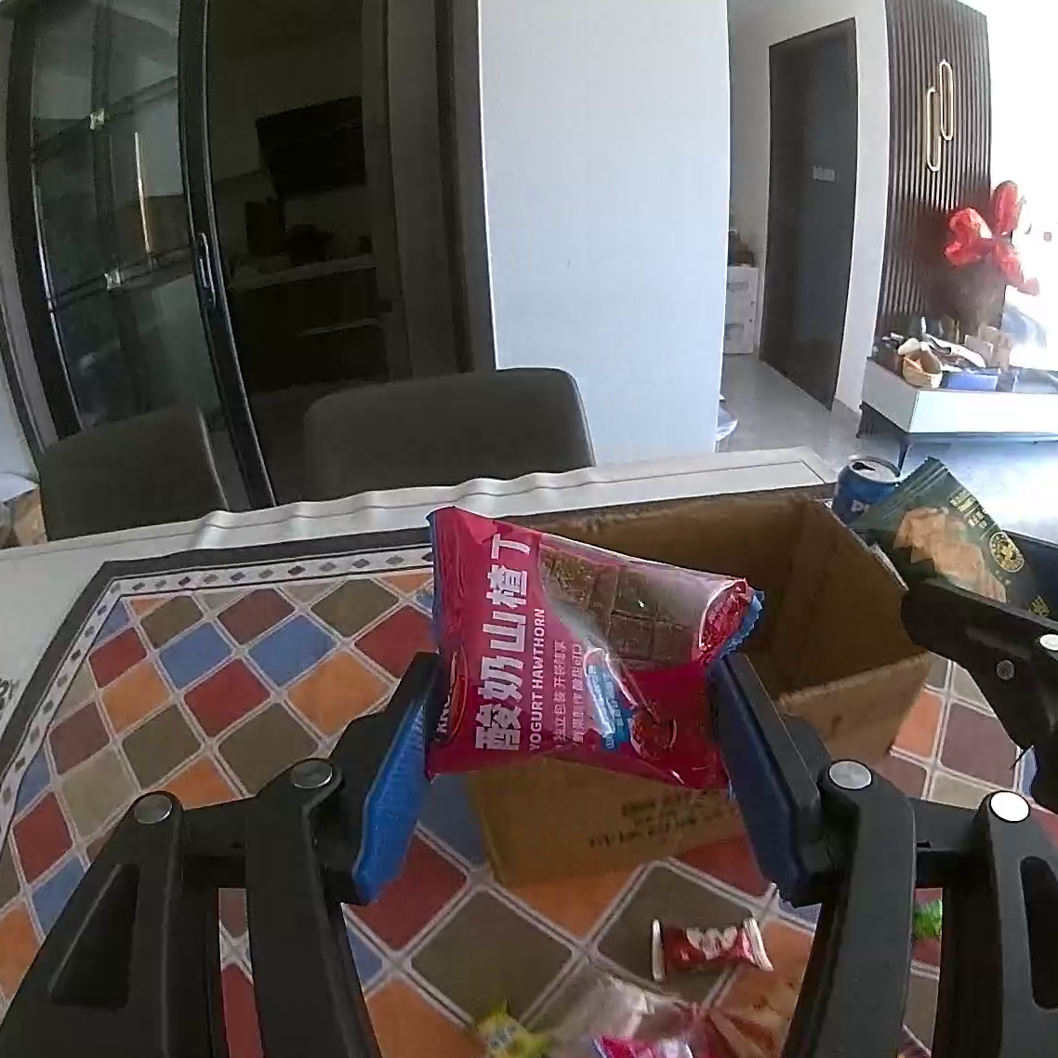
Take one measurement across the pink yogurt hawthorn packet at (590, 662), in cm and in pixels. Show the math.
Real span ~ 4.4 cm
Endpoints: (585, 763), (596, 547)
Span in pixels = sqrt((596 - 585)**2 + (763 - 547)**2) = 216 px
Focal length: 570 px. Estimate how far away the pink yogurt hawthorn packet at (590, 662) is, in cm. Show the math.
Distance from the camera = focal length * real span / span in pixels = 570 * 4.4 / 216 = 11.6 cm
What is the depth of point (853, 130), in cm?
209.9
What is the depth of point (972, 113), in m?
1.64
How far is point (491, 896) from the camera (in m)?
0.28
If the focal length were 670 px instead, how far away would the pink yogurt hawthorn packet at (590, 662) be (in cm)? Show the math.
Distance from the camera = focal length * real span / span in pixels = 670 * 4.4 / 216 = 13.6 cm
